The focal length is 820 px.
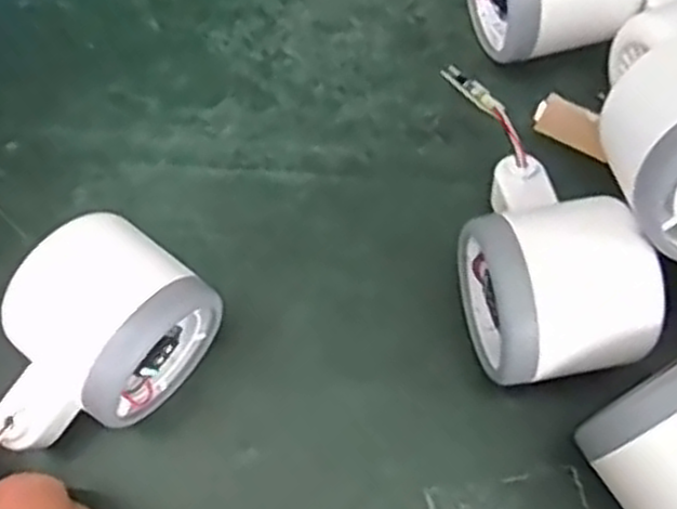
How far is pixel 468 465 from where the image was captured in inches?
11.68

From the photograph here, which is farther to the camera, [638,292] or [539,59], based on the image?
[539,59]

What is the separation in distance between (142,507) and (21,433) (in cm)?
5.2

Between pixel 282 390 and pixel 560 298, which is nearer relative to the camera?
pixel 560 298

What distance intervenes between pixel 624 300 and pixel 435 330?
0.073 m

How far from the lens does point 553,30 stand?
1.047ft

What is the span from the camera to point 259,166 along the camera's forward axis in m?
0.340

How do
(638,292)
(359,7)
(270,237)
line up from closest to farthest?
1. (638,292)
2. (270,237)
3. (359,7)

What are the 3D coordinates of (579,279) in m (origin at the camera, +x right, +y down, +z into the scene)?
(0.078, 0.008, 0.269)

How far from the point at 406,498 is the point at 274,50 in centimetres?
19.4

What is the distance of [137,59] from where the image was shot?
0.356 m

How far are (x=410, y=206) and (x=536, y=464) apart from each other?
0.363ft

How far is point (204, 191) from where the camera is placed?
0.335 metres

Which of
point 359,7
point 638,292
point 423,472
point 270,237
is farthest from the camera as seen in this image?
point 359,7

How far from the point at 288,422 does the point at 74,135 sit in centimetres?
15.1

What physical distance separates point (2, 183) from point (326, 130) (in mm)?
136

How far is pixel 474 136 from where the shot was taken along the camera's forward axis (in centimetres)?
34.2

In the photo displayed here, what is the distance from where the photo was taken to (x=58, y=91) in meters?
0.350

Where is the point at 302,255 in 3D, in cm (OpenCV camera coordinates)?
(-1.5, 0.0, 32.7)

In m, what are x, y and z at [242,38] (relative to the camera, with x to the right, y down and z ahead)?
(-0.042, -0.094, 0.359)

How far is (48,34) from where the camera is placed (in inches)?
14.22

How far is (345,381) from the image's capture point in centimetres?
30.8

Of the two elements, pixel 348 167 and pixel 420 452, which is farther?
pixel 348 167
